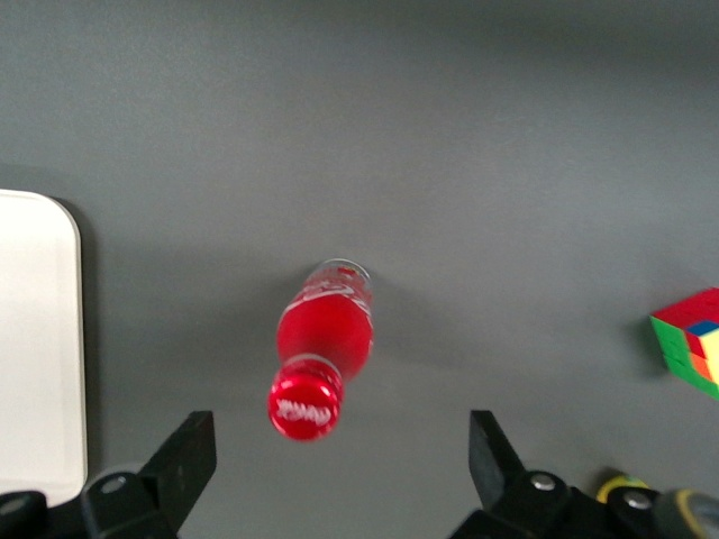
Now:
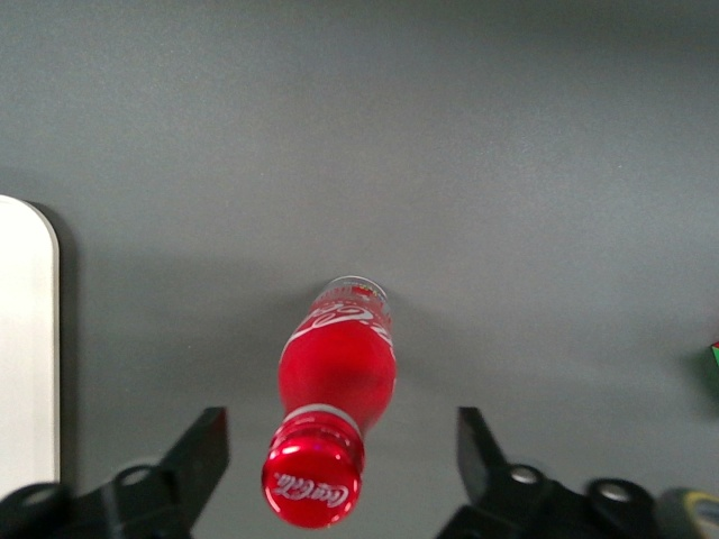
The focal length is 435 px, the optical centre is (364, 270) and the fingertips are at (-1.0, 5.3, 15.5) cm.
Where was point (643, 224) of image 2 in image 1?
[590, 210]
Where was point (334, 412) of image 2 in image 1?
[321, 360]
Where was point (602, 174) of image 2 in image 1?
[554, 168]
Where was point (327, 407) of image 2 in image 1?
[315, 356]
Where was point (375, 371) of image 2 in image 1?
[354, 334]
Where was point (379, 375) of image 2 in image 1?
[356, 337]
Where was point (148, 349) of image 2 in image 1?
[161, 326]
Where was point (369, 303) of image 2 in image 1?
[351, 281]
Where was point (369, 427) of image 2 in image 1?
[349, 378]
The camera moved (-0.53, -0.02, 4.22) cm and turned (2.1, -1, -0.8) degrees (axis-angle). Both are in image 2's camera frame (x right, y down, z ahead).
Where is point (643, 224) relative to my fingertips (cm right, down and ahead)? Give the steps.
In image 1: (590, 210)
Lens distortion: small
Without the rotation = (590, 210) rotated by (-2.1, 1, 0.8) degrees = (599, 229)
Parallax in x = 599 - 643 = -44 px
Pixels from centre = 599 - 364 = 235 px
Depth = (focal length · move right - pixels from centre · move ahead) / parallax = (435 · (-0.53) - 235 · 4.22) / (-44) = (-230.55 - 991.7) / (-44) = -1222.25 / (-44) = 27.8 cm
Right of the camera ≈ 18.1 cm
Down from the camera ≈ -3.0 cm
Offset = (right, down, depth) - fingertips = (18.1, -3.0, 27.8) - (-1.0, 5.3, 15.5) = (19.1, -8.3, 12.3) cm
If I closed now, would that point be between the fingertips? no
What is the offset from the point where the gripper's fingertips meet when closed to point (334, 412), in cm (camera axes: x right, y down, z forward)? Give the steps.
In image 1: (321, 360)
Lens distortion: small
Without the rotation = (321, 360) rotated by (-2.1, 1, 0.8) degrees = (327, 376)
Parallax in y = 376 - 412 = -36 px
Pixels from centre = 376 - 270 = 106 px
Depth = (focal length · move down - pixels from centre · move ahead) / parallax = (435 · (-0.02) - 106 · 4.22) / (-36) = (-8.7 - 447.32) / (-36) = -456.02 / (-36) = 12.7 cm
Right of the camera = (x - centre x) · depth / focal length = (334 - 364) · 12.7 / 435 = -0.9 cm
Down from the camera = (y - centre y) · depth / focal length = (412 - 270) · 12.7 / 435 = 4.1 cm
Offset = (right, down, depth) - fingertips = (-0.9, 4.1, 12.7) - (-1.0, 5.3, 15.5) = (0.1, -1.2, -2.8) cm
If I closed now, would that point be between the fingertips? maybe
